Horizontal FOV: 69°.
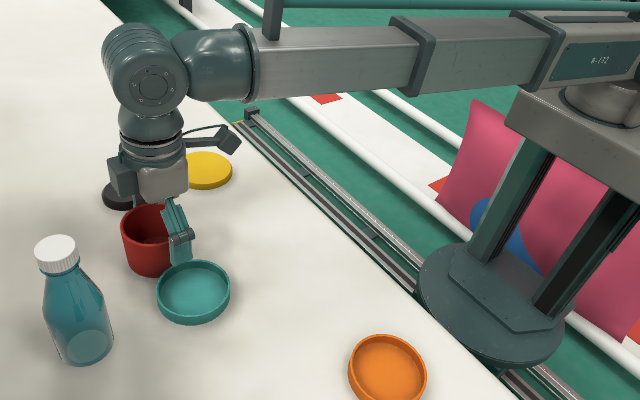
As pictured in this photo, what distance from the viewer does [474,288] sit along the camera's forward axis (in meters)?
1.38

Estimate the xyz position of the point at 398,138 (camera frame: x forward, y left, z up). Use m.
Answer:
(2.426, -0.409, 0.320)

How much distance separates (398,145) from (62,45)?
1.65 metres

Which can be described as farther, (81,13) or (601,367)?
(601,367)

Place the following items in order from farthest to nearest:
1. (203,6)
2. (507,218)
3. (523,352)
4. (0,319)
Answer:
(203,6) → (507,218) → (523,352) → (0,319)

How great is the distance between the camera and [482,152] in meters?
1.66

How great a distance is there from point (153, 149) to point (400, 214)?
5.220 feet

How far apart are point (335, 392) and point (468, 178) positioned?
4.452 ft

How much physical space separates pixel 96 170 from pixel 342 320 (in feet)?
1.51

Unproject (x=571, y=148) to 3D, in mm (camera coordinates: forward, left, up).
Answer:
(911, -492, 101)

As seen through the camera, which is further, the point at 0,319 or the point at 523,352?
the point at 523,352

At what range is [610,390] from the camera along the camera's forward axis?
1.48 meters

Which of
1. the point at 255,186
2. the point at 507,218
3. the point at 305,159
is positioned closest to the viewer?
the point at 255,186

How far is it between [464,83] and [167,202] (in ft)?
1.37

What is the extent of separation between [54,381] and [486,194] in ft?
4.90

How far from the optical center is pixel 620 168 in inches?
33.62

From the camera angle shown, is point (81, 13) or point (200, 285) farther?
point (81, 13)

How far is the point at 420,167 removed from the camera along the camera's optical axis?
2254 mm

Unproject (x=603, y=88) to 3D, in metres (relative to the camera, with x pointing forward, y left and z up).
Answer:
(0.860, -0.524, 0.206)

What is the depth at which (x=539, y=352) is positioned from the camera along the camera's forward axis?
1.26 m

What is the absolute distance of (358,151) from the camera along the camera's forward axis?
7.118 ft

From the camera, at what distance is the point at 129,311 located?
562 millimetres

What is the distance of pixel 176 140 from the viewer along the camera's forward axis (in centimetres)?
49.5
